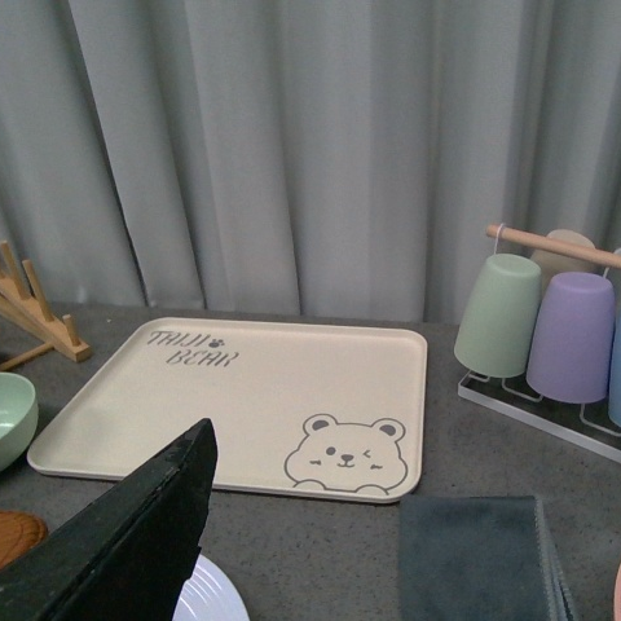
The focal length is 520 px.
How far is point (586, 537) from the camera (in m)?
0.412
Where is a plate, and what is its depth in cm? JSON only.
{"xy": [210, 599], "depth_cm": 34.2}
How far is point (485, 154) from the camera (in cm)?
60.0
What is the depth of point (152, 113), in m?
0.600
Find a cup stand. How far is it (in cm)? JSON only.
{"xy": [555, 423], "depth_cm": 51.4}
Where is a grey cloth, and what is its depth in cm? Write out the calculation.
Location: (474, 558)
Edge pixels: (399, 558), (558, 558)
Apparent size = 558 - 399 = 159 px
True size ≈ 11.9 cm
Depth = focal length × true size / apparent size = 520 × 11.9 / 159 = 38.9 cm
